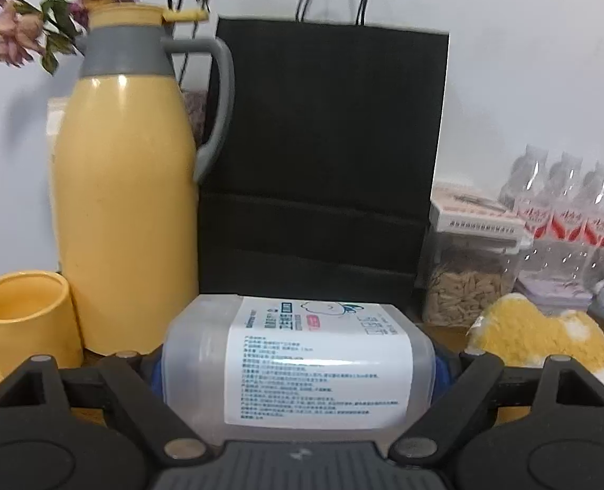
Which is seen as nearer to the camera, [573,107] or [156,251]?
[156,251]

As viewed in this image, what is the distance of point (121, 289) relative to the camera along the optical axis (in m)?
0.310

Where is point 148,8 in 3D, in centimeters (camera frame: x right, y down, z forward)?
(-12.7, -19.4, 26.4)

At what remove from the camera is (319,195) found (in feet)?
1.384

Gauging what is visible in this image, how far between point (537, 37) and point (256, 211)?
45.2 cm

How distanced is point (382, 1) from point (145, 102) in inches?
13.42

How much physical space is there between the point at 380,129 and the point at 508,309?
0.831 ft

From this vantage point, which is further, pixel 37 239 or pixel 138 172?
pixel 37 239

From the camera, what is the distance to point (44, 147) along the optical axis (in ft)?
1.818

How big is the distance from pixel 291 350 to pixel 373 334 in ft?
0.076

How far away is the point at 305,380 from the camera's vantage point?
9.7 centimetres

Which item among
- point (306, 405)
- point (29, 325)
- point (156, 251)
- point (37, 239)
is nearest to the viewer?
point (306, 405)

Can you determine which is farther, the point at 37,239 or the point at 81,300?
the point at 37,239

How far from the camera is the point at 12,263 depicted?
0.642 meters

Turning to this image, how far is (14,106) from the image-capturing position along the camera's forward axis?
53.6 centimetres

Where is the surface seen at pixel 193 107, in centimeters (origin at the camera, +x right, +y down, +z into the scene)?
(-12.4, -15.5, 41.8)

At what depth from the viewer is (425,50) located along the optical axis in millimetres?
349

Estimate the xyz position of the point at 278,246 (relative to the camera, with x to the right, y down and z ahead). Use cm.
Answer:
(-2.7, 0.1, 44.3)

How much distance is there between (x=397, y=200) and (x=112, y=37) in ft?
1.044

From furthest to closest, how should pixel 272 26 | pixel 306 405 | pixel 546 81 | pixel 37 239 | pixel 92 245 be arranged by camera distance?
pixel 37 239
pixel 546 81
pixel 272 26
pixel 92 245
pixel 306 405

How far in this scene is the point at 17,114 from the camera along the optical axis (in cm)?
54.0

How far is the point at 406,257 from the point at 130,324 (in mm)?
290

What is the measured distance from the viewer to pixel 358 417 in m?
0.097
